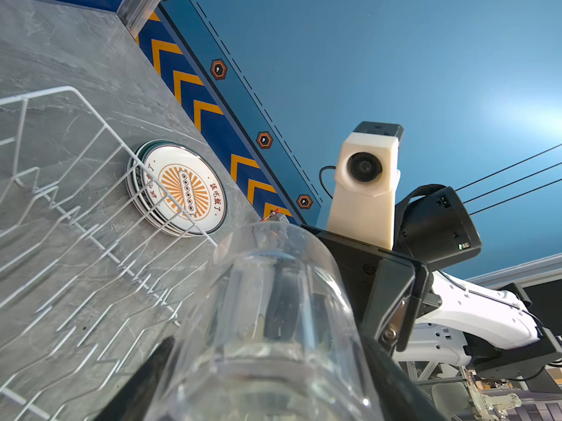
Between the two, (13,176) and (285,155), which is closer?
(13,176)

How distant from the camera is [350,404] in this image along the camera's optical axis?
67 mm

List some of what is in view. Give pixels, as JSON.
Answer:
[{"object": "clear tumbler", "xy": [268, 284]}]

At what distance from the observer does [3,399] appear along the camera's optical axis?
218 millimetres

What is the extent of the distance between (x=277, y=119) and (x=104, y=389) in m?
0.579

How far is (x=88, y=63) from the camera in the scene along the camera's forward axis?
434 mm

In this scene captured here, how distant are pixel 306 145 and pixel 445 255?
469 mm

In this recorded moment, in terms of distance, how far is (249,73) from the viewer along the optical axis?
1.990 feet

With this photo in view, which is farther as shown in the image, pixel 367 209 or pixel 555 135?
pixel 555 135

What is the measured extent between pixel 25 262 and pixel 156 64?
0.565 metres

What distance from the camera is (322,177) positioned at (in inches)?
26.84

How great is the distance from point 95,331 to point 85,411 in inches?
2.95

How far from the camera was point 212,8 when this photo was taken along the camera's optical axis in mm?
563

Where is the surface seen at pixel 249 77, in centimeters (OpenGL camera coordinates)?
(-7.9, 30.5, -61.0)

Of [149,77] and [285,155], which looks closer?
[149,77]

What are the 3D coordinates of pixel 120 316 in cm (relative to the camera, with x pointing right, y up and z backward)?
(-21.3, -13.1, -32.3)

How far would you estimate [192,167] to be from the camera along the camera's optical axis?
501 millimetres

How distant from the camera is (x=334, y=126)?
619 mm
